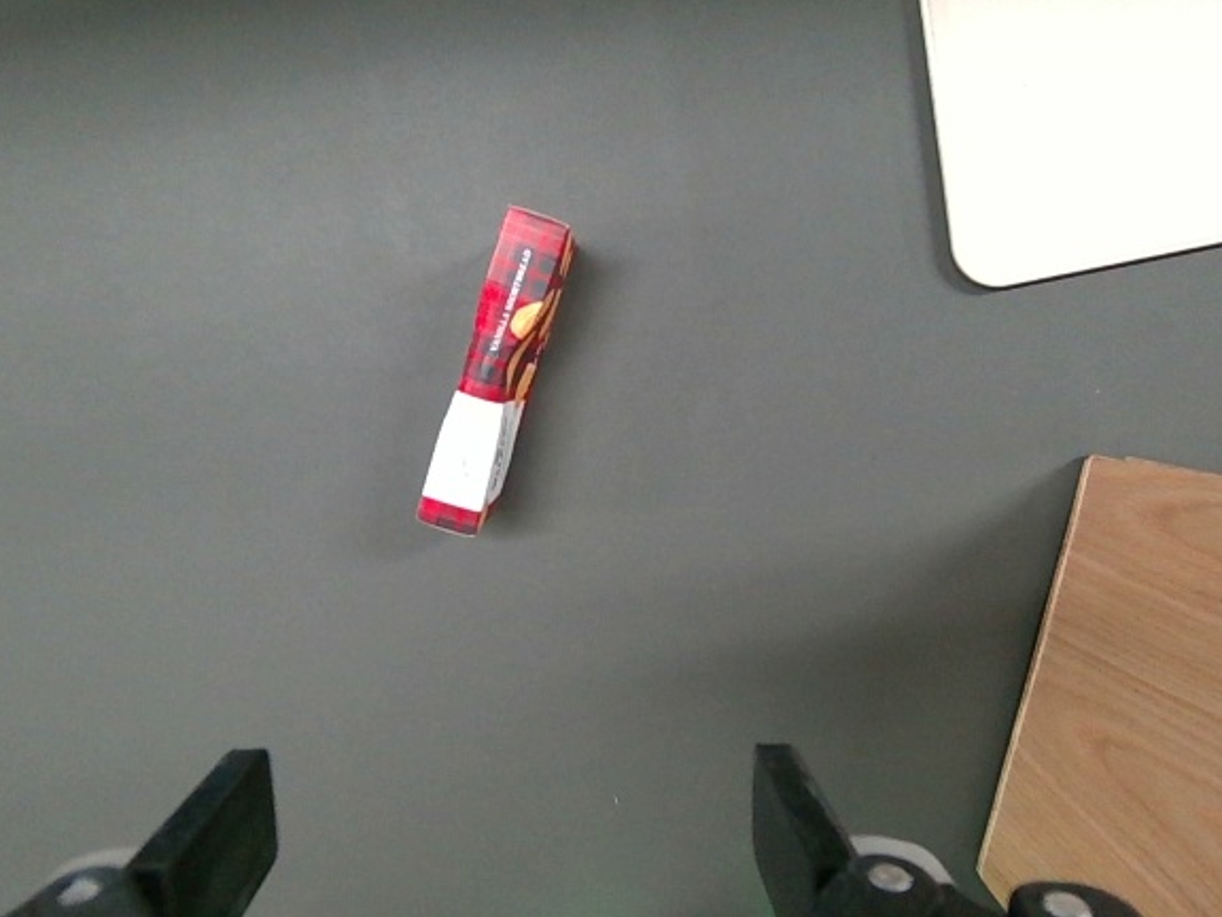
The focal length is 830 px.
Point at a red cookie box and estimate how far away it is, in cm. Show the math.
Position in the image: (493, 372)
Edges: (448, 532), (544, 217)
Apparent size = sqrt((544 - 448)**2 + (532 - 217)**2) = 329 px
Physical size ~ 20.7 cm
Distance = focal length * physical size / apparent size = 830 * 20.7 / 329 = 52.2 cm
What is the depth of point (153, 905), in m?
0.11
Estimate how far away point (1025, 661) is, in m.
0.64
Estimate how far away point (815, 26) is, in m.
0.57
